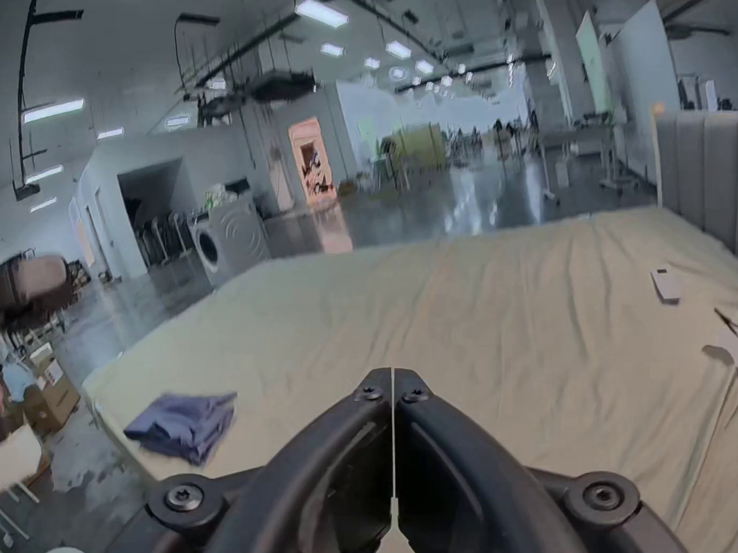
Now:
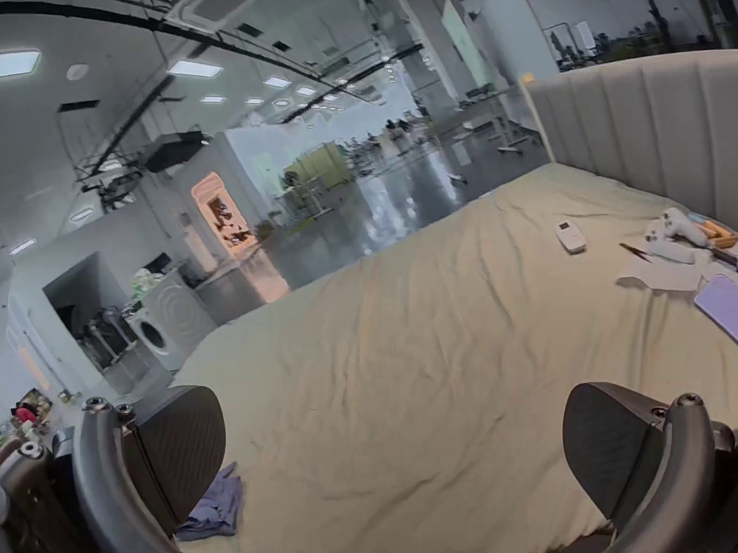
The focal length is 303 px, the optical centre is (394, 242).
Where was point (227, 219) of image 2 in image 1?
[315, 167]
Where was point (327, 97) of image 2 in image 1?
[443, 79]
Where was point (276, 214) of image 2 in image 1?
[364, 177]
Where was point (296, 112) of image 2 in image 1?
[410, 86]
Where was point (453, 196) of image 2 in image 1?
[537, 215]
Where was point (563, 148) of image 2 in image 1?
[676, 192]
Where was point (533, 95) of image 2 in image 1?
[659, 128]
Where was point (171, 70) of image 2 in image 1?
[298, 8]
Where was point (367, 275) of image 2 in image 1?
[440, 255]
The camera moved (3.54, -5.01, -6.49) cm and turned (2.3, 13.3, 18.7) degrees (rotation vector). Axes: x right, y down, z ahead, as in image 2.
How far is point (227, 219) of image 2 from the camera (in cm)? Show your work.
In image 1: (315, 167)
Lens distortion: too large to triangulate
Depth ≈ 744.2 cm
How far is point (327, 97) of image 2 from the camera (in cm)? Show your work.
In image 1: (443, 79)
Lens distortion: too large to triangulate
Depth ≈ 753.4 cm
